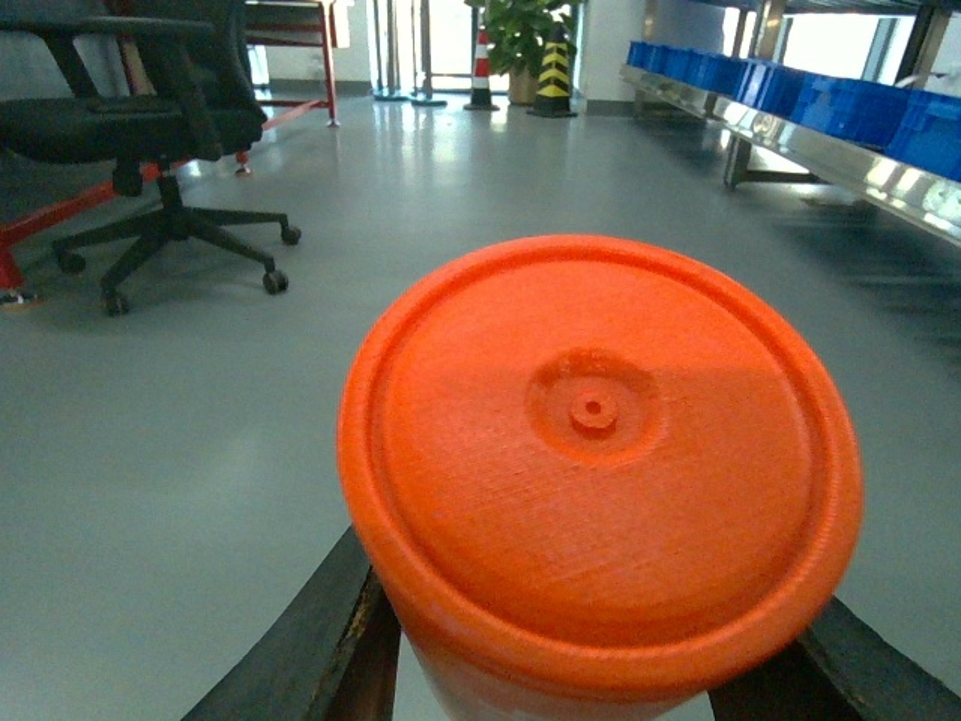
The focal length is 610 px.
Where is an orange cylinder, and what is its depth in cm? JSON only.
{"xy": [601, 481], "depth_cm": 6.0}
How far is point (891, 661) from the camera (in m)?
0.064
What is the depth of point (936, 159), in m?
1.300
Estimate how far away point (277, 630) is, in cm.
6.7
